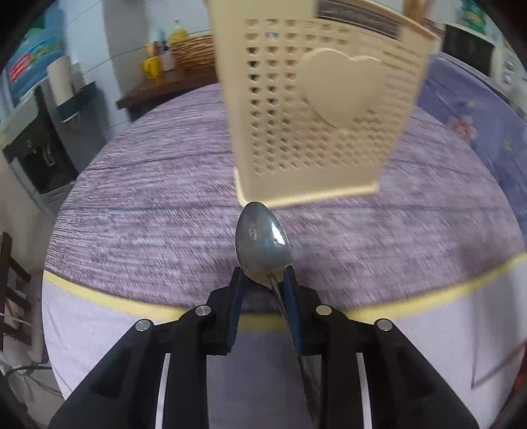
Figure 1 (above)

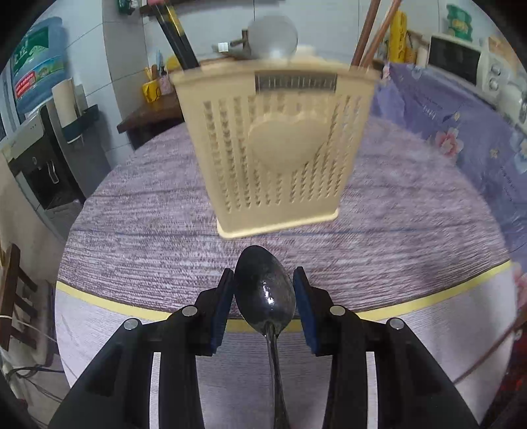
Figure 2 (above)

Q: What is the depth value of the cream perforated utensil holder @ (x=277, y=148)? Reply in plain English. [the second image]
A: Close to 13.4 centimetres.
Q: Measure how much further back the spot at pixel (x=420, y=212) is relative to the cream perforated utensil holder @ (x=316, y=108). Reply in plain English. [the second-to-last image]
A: That's about 5.9 centimetres.
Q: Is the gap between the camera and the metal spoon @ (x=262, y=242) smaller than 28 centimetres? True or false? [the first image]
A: true
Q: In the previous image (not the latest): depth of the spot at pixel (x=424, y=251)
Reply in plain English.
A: Roughly 13.1 centimetres.
